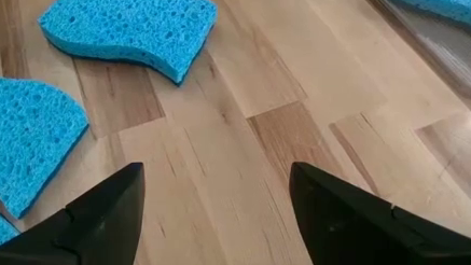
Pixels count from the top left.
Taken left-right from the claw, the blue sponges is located 4.9 centimeters to the left.
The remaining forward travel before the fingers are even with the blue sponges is 14.1 centimeters.
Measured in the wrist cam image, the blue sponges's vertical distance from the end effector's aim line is 3.3 centimeters up.
